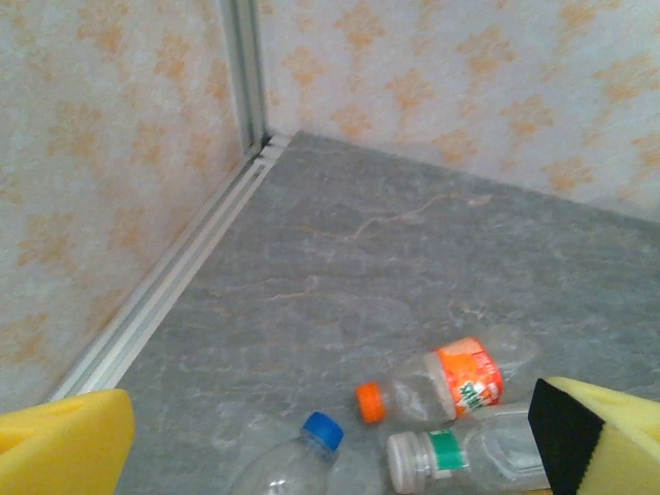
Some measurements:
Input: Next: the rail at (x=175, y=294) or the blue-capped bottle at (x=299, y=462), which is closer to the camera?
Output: The blue-capped bottle
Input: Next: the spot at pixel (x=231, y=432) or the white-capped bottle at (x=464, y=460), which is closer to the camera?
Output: The white-capped bottle at (x=464, y=460)
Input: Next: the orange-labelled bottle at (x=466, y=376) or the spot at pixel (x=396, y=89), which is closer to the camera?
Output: The orange-labelled bottle at (x=466, y=376)
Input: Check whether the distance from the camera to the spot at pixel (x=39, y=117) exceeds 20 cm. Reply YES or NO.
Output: YES
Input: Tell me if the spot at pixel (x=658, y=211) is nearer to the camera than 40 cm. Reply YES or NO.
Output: NO
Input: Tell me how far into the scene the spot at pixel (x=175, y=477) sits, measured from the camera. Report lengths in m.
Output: 0.317 m
